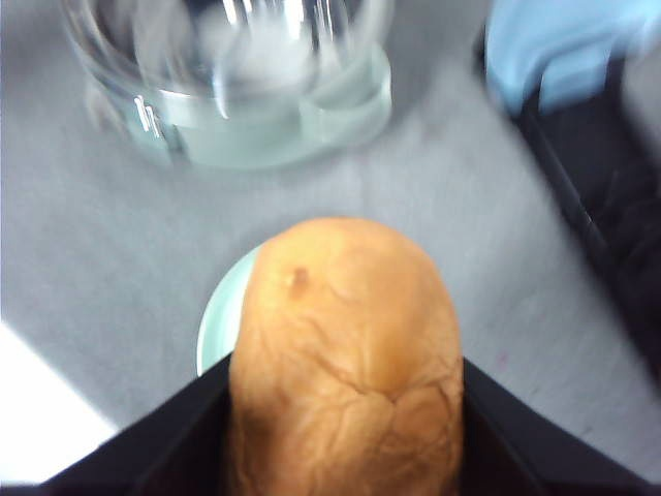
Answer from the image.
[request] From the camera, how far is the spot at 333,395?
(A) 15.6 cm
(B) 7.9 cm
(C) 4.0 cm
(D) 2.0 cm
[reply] (B)
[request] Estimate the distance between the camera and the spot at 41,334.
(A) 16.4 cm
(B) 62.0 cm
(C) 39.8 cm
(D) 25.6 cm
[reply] (C)
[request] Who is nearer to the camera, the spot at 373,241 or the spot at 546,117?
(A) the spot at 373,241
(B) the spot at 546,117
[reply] (A)
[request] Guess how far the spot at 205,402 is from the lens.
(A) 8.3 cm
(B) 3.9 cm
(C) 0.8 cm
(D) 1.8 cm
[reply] (A)
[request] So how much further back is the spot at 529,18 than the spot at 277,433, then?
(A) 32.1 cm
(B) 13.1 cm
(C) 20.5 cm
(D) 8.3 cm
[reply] (A)
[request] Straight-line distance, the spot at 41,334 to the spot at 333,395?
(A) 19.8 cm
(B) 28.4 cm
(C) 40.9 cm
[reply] (C)
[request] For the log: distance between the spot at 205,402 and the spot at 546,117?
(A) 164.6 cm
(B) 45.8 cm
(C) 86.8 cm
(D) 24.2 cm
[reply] (B)
